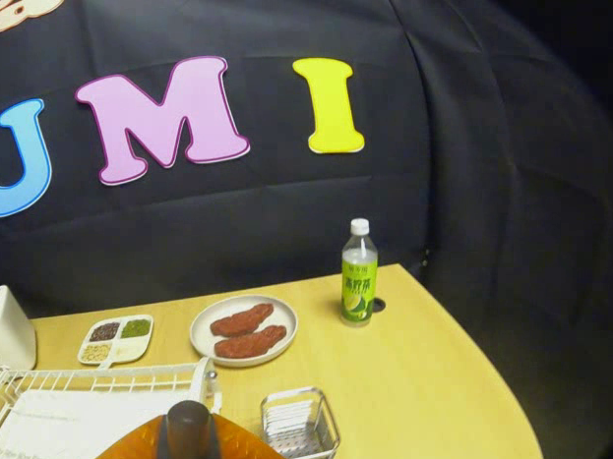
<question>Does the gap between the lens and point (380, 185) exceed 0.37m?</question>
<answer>Yes</answer>
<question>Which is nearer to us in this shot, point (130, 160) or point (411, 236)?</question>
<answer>Point (130, 160)</answer>
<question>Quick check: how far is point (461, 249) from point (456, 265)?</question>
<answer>0.063m</answer>
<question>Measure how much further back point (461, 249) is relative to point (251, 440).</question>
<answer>0.765m</answer>
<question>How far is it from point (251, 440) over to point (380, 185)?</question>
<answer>0.801m</answer>
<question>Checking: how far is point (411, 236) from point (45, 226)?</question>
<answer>0.973m</answer>
